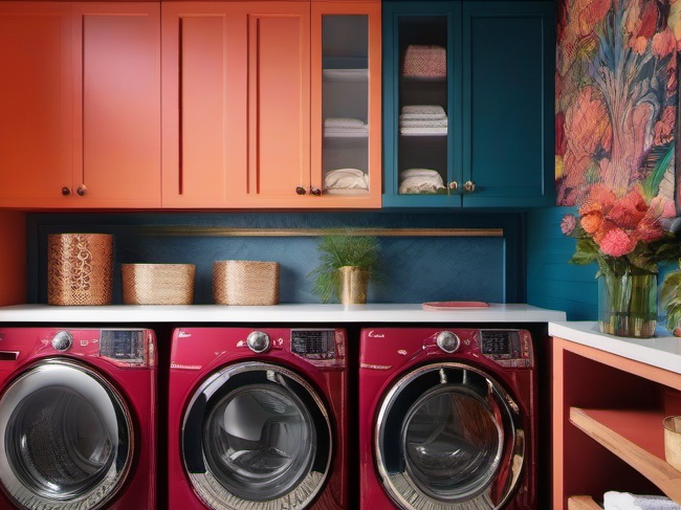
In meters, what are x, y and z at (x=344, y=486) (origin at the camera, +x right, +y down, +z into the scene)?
(0.01, 0.78, 2.24)

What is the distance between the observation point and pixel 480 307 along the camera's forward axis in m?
2.61

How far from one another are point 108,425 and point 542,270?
70.1 inches

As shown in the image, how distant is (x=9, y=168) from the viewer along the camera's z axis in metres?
2.53

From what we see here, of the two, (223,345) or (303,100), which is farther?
(303,100)

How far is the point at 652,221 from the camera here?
1746mm

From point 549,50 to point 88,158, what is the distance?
1.83 m

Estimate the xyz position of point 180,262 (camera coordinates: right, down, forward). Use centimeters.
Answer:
(-71, 3, 296)

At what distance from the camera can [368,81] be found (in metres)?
2.70

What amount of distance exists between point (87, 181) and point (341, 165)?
985mm

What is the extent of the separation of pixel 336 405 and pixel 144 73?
1.45 meters

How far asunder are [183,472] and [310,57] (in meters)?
1.61

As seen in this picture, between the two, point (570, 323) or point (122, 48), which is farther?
point (122, 48)

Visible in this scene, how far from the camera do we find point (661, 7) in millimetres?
2016

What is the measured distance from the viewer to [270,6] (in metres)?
2.66

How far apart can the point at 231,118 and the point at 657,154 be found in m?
1.47

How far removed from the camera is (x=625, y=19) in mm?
2217

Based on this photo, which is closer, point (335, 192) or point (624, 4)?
point (624, 4)

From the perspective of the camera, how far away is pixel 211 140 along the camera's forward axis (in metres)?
2.62

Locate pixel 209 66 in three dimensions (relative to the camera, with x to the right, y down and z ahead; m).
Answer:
(-0.51, -0.72, 2.63)

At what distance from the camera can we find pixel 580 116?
2526 millimetres
